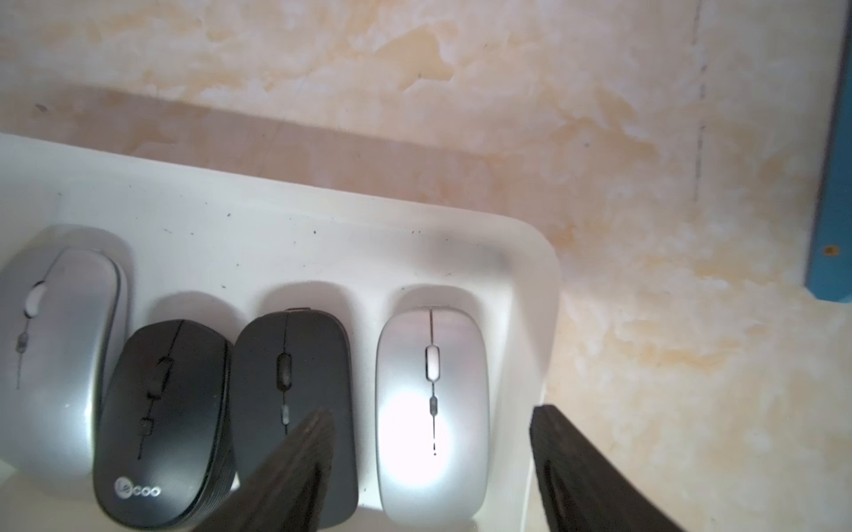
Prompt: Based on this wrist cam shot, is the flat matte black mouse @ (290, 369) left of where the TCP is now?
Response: yes

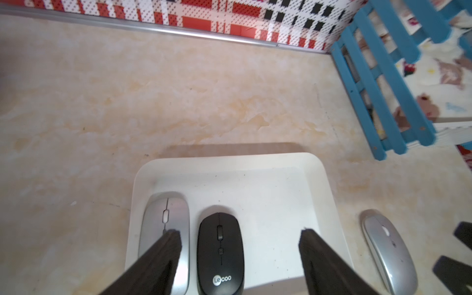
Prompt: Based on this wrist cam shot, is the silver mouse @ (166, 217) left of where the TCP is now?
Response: yes

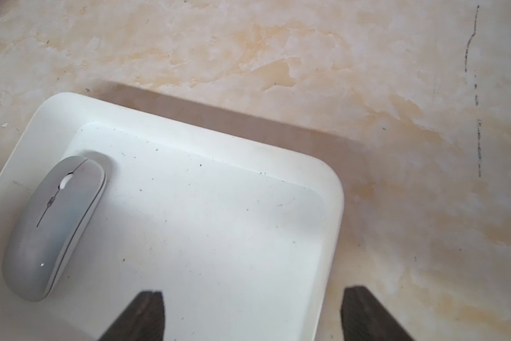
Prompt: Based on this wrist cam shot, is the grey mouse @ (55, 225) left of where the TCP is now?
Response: yes

